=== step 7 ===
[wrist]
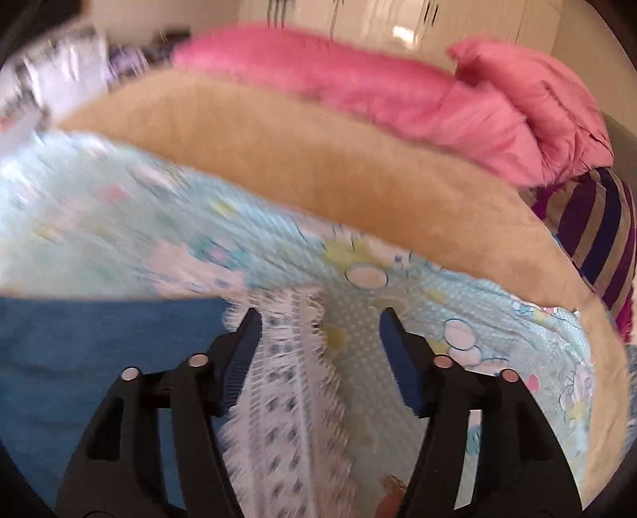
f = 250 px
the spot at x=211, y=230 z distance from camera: 21 cm
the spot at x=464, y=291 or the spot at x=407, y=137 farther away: The spot at x=407, y=137
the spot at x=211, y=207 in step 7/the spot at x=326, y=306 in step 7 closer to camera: The spot at x=326, y=306 in step 7
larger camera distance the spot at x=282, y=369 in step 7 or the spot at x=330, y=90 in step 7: The spot at x=330, y=90 in step 7
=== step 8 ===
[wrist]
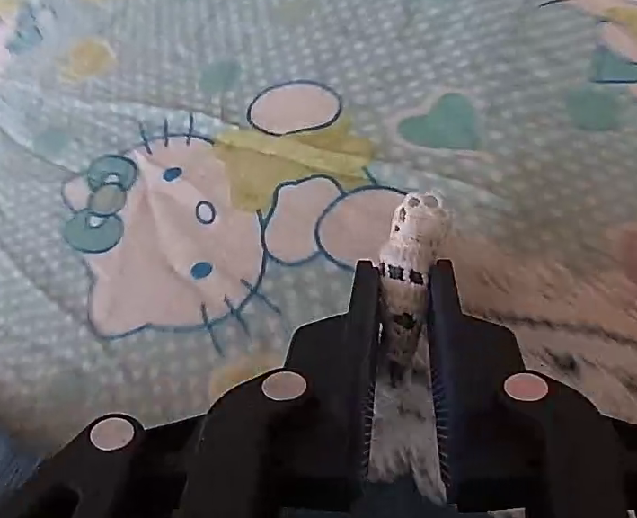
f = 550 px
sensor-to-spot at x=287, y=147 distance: 19 cm
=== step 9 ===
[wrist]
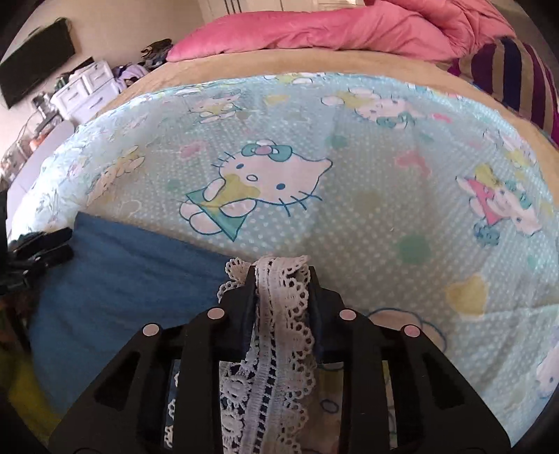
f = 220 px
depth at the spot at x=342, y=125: 20 cm
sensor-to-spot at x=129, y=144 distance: 28 cm
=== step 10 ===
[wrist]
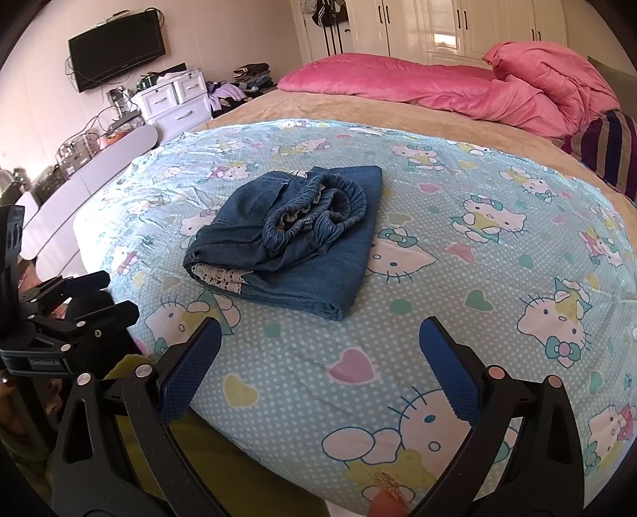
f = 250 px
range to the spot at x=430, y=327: 10 cm
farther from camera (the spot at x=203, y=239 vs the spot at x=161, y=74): The spot at x=161, y=74
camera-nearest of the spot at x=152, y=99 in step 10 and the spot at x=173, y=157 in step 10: The spot at x=173, y=157 in step 10
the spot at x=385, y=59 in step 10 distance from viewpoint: 96 cm
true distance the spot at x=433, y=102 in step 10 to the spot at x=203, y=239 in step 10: 84 cm
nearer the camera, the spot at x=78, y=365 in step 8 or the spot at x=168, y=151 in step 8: The spot at x=78, y=365 in step 8
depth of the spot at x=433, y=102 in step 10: 66 cm
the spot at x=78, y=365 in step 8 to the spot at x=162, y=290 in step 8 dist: 4 cm
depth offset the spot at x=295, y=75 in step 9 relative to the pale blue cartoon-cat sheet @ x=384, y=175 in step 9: 15 cm
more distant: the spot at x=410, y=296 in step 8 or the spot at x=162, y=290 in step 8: The spot at x=162, y=290 in step 8
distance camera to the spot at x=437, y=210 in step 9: 12 cm
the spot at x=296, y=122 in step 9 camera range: 21 cm
